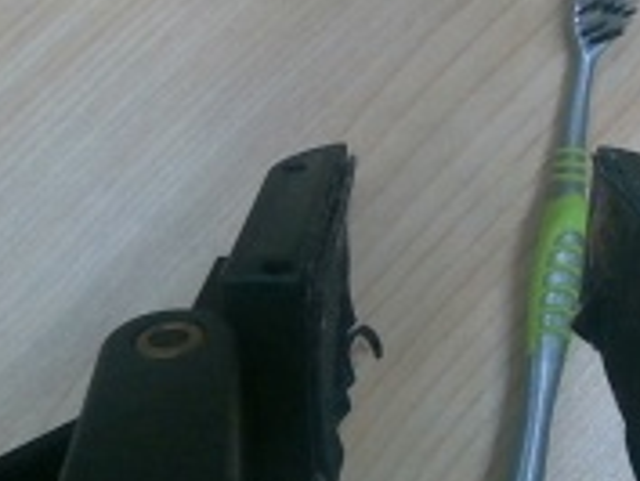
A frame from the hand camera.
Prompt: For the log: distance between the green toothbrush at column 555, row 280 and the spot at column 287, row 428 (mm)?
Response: 112 mm

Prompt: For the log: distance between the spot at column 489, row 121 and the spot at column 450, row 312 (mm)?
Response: 49 mm

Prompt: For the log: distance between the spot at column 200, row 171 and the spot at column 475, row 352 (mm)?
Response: 82 mm

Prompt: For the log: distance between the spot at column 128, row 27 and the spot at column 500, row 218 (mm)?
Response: 109 mm

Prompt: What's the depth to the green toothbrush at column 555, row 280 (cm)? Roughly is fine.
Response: 18 cm

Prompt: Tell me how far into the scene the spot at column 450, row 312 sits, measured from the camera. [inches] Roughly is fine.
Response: 7 in

